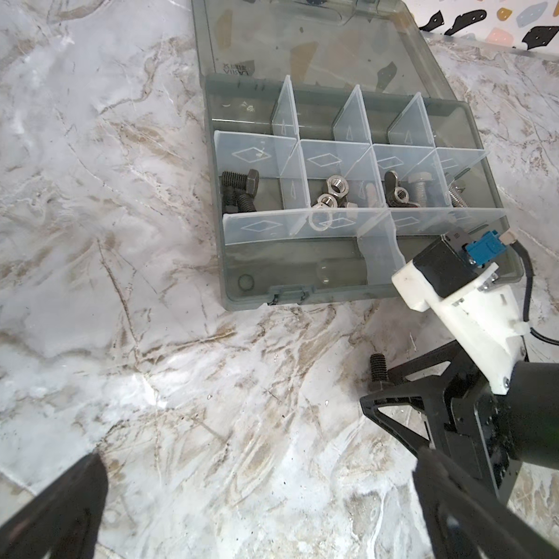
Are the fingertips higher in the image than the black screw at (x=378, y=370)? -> no
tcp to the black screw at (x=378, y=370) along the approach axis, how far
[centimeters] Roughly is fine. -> 16 cm
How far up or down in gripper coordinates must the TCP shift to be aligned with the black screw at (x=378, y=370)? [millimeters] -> 101 mm down
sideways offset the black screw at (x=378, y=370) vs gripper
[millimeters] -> 104 mm right
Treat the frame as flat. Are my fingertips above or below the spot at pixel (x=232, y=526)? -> above
